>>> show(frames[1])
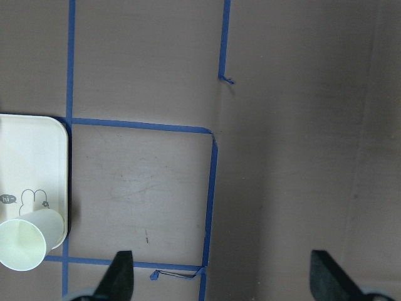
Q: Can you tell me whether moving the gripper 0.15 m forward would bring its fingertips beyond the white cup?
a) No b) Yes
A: a) No
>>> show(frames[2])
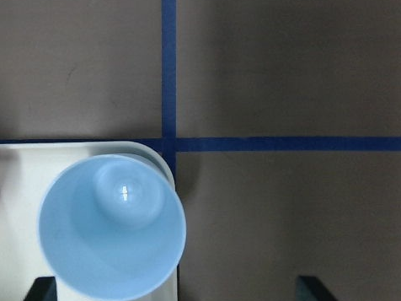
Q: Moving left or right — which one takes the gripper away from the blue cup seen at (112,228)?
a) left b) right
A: b) right
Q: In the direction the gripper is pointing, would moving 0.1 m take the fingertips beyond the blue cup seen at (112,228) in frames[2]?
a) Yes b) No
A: a) Yes
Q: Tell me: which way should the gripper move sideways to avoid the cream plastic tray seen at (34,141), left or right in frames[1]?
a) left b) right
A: b) right
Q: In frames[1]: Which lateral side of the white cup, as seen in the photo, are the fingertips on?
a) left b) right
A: b) right
